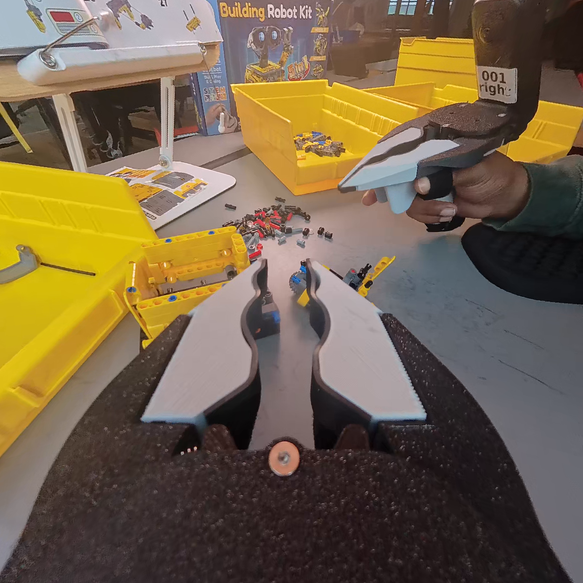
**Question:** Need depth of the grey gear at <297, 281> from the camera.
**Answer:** It's roughly 24.7 centimetres from the lens.

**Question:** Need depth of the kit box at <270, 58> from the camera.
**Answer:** It's roughly 56.7 centimetres from the lens.

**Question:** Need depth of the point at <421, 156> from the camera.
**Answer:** It's roughly 22.6 centimetres from the lens.

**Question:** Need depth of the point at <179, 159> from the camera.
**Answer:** It's roughly 51.0 centimetres from the lens.

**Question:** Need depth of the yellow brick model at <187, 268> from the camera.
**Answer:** It's roughly 22.2 centimetres from the lens.

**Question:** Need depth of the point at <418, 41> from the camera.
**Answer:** It's roughly 60.0 centimetres from the lens.

